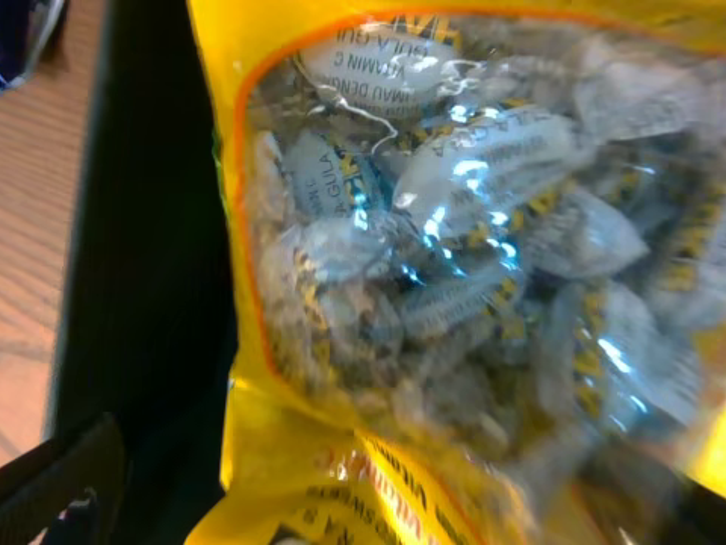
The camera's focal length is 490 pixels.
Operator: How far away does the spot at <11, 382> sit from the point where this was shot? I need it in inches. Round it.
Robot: 8 inches
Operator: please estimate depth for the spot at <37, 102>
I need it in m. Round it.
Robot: 0.18 metres
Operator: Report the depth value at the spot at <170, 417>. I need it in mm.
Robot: 141 millimetres
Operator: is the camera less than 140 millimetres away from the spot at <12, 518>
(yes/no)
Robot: yes
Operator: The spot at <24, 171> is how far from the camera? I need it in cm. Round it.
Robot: 19 centimetres
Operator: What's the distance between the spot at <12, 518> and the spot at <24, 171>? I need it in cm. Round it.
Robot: 17 centimetres
